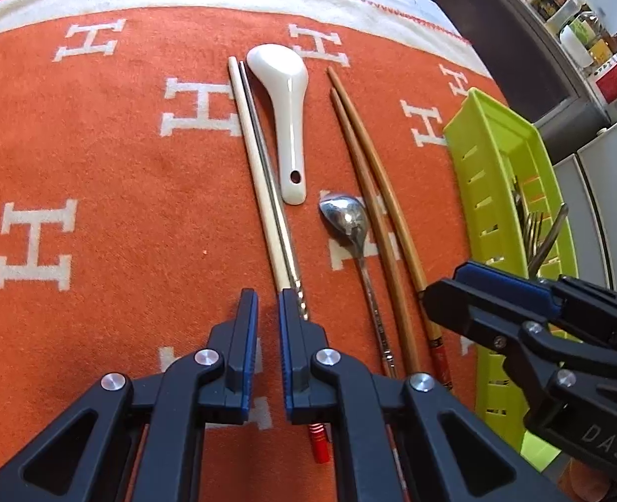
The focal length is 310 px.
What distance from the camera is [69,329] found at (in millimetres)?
104

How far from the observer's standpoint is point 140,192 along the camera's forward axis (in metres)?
0.130

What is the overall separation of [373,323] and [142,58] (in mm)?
212

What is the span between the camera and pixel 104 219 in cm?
12.1

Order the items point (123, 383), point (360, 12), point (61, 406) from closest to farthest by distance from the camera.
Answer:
point (123, 383) → point (61, 406) → point (360, 12)

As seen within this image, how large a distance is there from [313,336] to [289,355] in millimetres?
12

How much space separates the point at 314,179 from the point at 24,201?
0.161m

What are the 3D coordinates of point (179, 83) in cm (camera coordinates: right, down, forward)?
(-7.5, -9.8, 15.0)

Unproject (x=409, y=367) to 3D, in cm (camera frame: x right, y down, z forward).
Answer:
(5.8, 6.6, 15.8)

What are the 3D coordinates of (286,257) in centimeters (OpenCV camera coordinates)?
(-1.0, 0.3, 14.7)

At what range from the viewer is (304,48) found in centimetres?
19.5

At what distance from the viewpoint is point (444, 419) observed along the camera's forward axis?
0.064 meters

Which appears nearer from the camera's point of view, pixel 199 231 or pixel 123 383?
pixel 123 383

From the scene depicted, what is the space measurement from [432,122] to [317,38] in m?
0.118

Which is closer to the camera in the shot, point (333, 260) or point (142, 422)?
point (142, 422)

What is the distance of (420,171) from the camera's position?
0.203m

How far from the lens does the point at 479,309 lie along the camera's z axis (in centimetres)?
10.4

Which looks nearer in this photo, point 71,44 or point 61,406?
point 61,406

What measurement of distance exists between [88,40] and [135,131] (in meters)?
0.099

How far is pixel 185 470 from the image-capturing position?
4.6 centimetres

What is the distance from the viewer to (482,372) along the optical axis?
0.581ft

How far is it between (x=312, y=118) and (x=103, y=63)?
14.3cm

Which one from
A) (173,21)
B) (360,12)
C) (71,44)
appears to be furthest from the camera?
(360,12)
